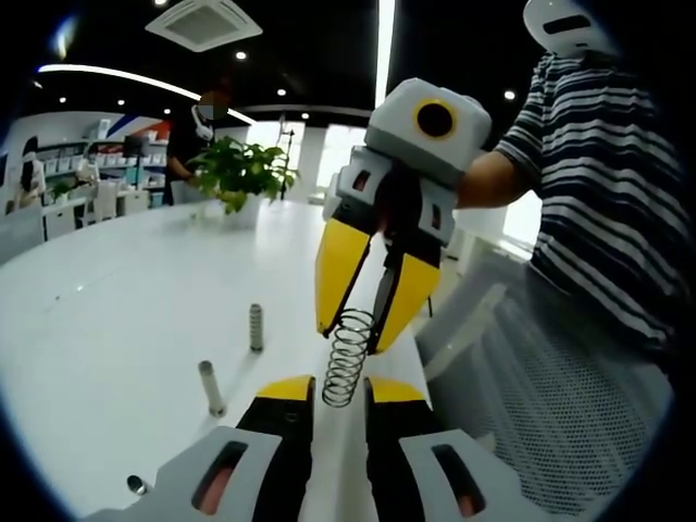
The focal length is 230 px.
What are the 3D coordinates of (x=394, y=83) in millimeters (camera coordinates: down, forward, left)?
(-2917, 2653, -786)

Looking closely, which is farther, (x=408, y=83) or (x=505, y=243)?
(x=505, y=243)

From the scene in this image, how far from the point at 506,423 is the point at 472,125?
266 mm

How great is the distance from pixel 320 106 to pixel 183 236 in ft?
15.121

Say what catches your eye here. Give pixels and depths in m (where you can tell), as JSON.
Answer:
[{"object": "short upright metal pins", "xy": [256, 327], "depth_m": 0.224}, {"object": "white table", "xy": [110, 327]}]

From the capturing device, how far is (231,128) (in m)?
4.224

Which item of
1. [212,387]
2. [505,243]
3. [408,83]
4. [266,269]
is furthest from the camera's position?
[505,243]

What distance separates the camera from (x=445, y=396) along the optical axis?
9.60 inches

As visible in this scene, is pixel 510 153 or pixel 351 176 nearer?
pixel 351 176

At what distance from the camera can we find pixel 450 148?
0.126m

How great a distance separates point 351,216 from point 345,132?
5265 mm

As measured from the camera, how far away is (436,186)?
149mm

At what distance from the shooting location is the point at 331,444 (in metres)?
0.149

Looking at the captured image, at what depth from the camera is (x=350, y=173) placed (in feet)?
0.427

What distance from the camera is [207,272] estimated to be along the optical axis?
39.2 centimetres

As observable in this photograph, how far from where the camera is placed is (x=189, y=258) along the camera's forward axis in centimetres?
43.6

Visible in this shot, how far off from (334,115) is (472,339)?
5.291 meters

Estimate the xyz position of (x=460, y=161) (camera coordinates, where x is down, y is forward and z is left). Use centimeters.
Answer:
(-7.4, 13.0, -8.0)
